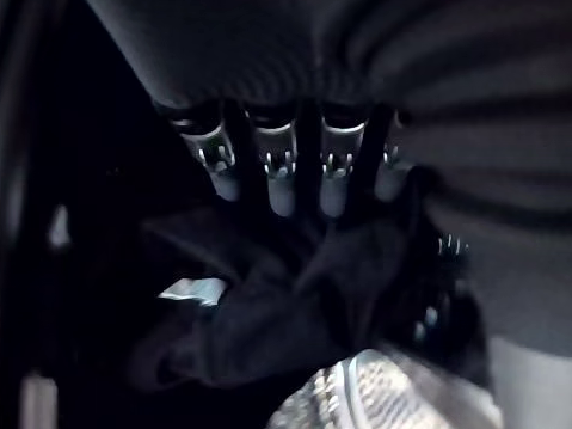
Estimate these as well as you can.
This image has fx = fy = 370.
Query: Is point (565, 99) further away from the camera than point (412, 386)?
A: No
B: Yes
Result: A
Query: Which is further into the scene, point (551, 362) or point (300, 409)?
A: point (551, 362)
B: point (300, 409)
Result: B
Query: What's the camera's distance to point (456, 374)?
A: 5.9 centimeters
B: 3.4 centimeters
C: 10.3 centimeters
D: 18.0 centimeters
Result: C
Query: Point (555, 316) vs point (13, 179): is the first one nearer the camera?
A: Yes
B: No
Result: A
Query: What is the Euclidean distance between point (13, 179) and point (555, 316)?
A: 11.1 centimeters
B: 15.5 centimeters
Result: A
